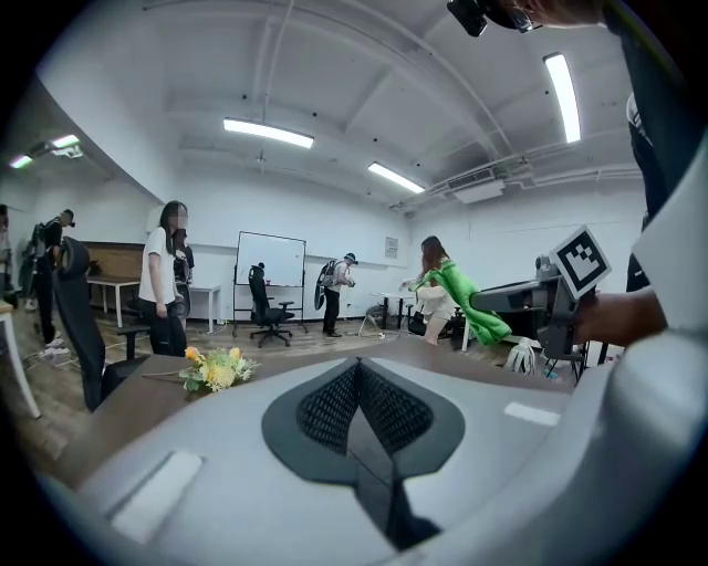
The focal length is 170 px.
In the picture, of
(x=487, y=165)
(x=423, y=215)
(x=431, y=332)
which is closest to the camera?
(x=431, y=332)

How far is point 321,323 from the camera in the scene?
341.2 centimetres

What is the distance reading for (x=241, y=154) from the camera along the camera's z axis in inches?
86.44

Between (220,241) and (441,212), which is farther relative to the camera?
(441,212)

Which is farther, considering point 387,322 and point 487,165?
point 387,322

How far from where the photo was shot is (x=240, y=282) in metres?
2.449

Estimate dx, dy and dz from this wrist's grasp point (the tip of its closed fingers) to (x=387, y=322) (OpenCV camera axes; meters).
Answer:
(0.715, 0.961, 3.644)

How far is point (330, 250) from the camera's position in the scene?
137.80 inches

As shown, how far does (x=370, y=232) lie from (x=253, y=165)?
2.881m

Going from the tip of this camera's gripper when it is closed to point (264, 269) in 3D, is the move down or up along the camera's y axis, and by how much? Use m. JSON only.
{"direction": "up", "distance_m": 0.215}

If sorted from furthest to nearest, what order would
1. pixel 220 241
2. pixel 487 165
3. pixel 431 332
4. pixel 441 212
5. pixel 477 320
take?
pixel 441 212 > pixel 220 241 > pixel 487 165 > pixel 431 332 > pixel 477 320

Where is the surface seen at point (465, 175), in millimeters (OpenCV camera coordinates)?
(1852, -1768, 2281)

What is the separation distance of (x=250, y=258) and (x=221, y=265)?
0.683 metres

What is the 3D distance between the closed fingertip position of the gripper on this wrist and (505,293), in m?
0.200

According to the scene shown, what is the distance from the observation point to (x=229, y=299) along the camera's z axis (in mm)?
2644

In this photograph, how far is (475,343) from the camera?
8.277ft

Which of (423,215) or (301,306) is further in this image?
(423,215)

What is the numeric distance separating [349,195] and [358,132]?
1.560 m

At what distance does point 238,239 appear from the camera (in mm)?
2615

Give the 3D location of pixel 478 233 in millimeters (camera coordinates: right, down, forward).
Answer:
(2523, -929, 2948)

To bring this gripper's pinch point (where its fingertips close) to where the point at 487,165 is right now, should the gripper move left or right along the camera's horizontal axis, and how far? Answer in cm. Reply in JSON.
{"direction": "right", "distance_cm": 199.9}

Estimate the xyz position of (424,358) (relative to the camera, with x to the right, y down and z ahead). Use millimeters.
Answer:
(280, 332, 623)

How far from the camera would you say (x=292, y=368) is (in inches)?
19.18

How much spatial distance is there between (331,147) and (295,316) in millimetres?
3180

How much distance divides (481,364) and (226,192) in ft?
12.958

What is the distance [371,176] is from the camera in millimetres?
3158

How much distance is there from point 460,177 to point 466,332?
2610 mm
